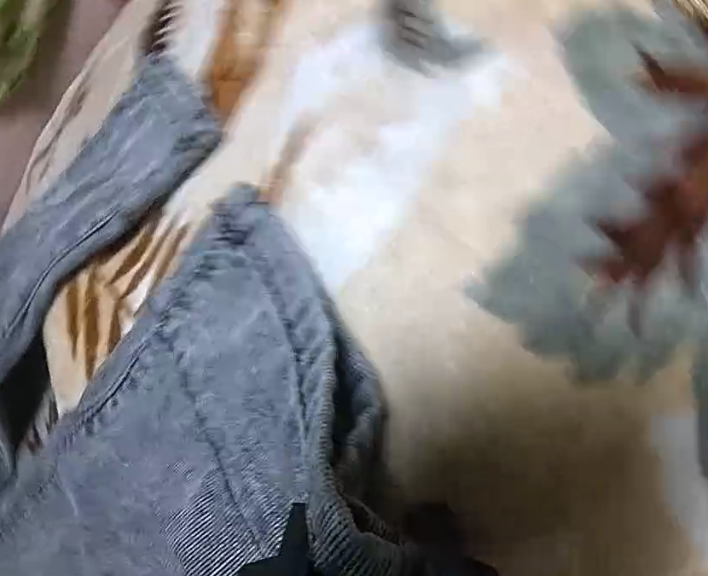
What's nearer the camera in this picture, the point at (560, 65) or the point at (37, 550)?
Answer:
the point at (560, 65)
What's nearer the camera in this picture, the point at (466, 420) or the point at (153, 68)?
Answer:
the point at (466, 420)
What's nearer the camera in this picture, the point at (244, 227) or the point at (622, 268)?
Answer:
the point at (622, 268)
Estimate the distance from the camera to the point at (594, 398). No need to be exact.
Answer:
11cm
How far is the point at (244, 227) located from the point at (560, 65)? No need to be exact.
Answer:
12cm
